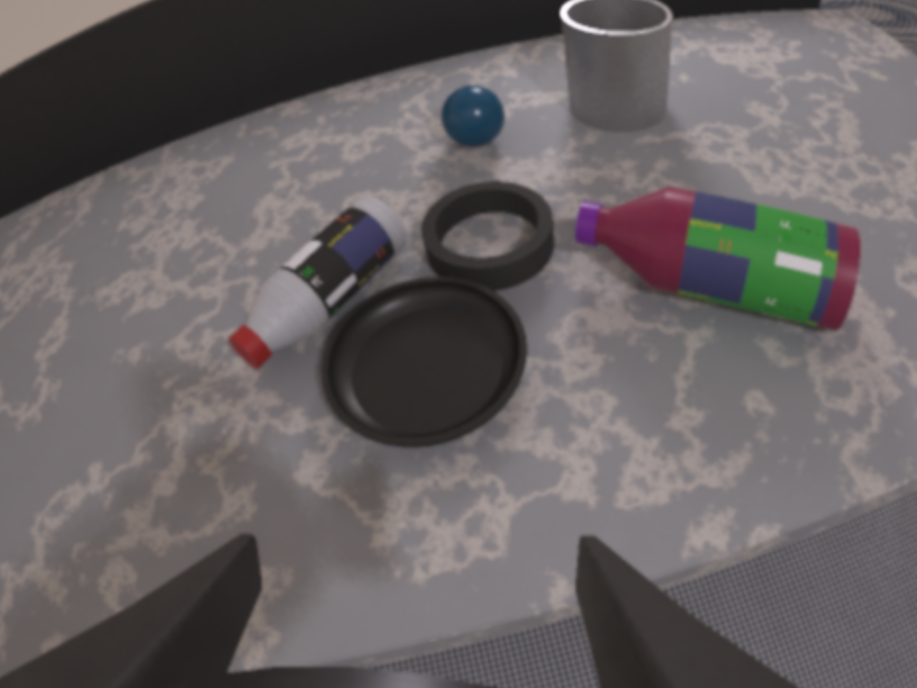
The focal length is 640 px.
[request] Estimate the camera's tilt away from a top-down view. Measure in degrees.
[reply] 39°
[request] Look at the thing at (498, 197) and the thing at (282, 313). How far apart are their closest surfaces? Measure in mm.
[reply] 11 mm
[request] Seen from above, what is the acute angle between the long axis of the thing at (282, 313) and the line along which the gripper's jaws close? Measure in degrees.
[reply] 52°
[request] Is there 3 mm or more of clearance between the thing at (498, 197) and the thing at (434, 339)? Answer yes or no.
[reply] yes
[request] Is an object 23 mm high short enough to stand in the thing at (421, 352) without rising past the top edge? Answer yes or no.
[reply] no
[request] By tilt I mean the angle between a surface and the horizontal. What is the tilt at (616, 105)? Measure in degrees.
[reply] 89°
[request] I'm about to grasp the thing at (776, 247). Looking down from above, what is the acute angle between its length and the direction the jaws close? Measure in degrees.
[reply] 22°
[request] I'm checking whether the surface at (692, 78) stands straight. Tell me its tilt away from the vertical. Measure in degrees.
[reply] 90°
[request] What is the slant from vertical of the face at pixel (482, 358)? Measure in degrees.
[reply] 90°
